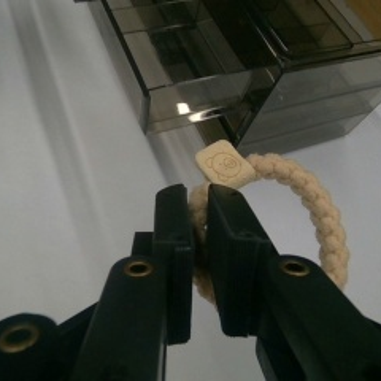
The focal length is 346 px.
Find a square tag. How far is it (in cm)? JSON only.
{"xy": [224, 165], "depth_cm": 9.3}
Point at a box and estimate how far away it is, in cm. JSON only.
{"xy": [245, 72], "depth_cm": 18.2}
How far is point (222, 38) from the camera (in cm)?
21.9
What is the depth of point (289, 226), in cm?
25.7
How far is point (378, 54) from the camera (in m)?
0.203
